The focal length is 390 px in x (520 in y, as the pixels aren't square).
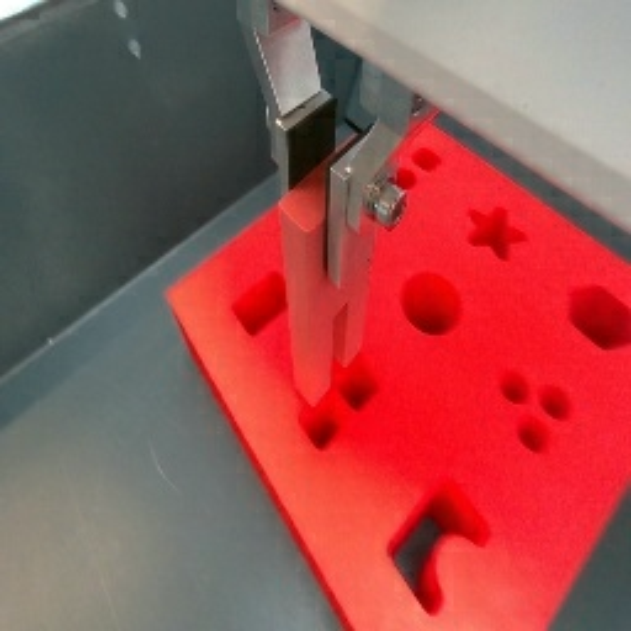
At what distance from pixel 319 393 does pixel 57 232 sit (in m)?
0.217

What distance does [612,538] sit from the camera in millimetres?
213

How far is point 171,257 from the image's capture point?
33.1 cm

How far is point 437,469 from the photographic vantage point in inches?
7.32

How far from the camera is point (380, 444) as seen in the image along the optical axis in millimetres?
194

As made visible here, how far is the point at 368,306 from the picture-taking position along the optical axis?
9.20 inches

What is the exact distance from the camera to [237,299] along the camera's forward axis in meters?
0.241

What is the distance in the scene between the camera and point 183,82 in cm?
29.7

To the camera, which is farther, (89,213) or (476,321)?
(89,213)

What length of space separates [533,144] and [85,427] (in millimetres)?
287

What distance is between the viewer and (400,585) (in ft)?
0.540

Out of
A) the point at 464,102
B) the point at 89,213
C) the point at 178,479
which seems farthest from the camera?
the point at 89,213

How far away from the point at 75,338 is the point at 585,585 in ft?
1.167

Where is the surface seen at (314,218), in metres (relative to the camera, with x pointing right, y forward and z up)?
(0.002, 0.130, 0.025)

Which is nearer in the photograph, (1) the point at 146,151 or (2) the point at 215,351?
(2) the point at 215,351

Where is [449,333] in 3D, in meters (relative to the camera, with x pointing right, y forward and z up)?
(0.081, 0.220, -0.008)

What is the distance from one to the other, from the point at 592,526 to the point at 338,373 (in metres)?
0.127

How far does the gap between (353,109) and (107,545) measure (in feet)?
1.160

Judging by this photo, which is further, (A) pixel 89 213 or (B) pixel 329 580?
(A) pixel 89 213

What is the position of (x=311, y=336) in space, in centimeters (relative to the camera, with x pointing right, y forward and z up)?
(0.1, 16.7, -0.7)

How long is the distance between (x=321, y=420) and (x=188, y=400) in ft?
0.348

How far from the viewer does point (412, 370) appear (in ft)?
0.692

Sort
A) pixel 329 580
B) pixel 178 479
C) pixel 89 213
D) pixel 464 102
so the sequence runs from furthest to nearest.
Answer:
pixel 89 213 > pixel 178 479 > pixel 329 580 > pixel 464 102
